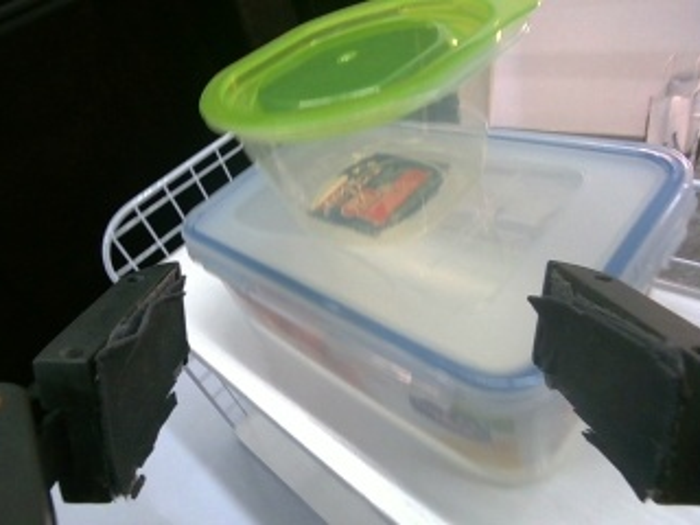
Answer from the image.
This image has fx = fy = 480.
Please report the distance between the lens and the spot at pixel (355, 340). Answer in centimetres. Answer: 16.3
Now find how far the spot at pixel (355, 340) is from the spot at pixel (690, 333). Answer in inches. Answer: 4.1
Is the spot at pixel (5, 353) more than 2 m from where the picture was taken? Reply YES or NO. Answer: NO
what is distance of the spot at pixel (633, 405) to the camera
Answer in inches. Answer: 3.0
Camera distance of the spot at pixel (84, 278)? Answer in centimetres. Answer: 115.9
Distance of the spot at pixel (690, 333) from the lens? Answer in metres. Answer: 0.072
